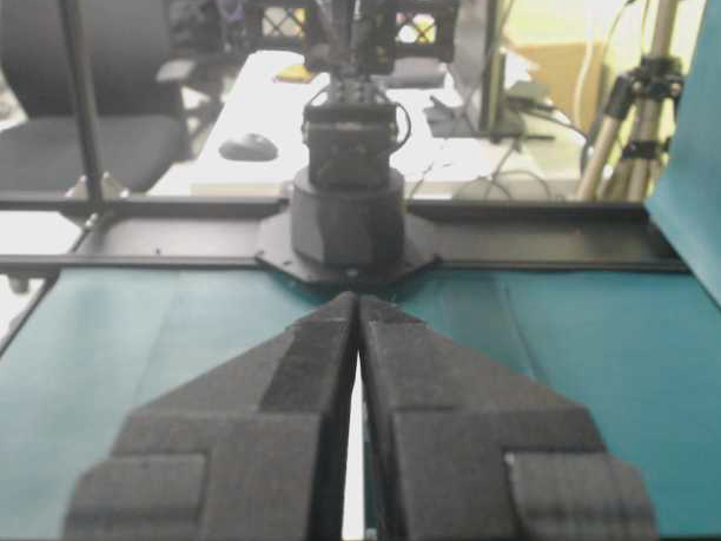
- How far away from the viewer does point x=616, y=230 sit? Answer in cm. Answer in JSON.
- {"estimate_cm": 82.0}
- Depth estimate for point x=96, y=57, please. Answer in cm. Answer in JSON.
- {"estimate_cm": 189.8}
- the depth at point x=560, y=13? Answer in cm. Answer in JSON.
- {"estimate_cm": 251.1}
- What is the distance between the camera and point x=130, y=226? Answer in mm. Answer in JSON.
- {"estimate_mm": 825}
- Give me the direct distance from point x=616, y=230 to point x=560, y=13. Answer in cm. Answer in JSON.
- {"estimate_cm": 190.6}
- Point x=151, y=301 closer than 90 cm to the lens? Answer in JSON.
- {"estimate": true}
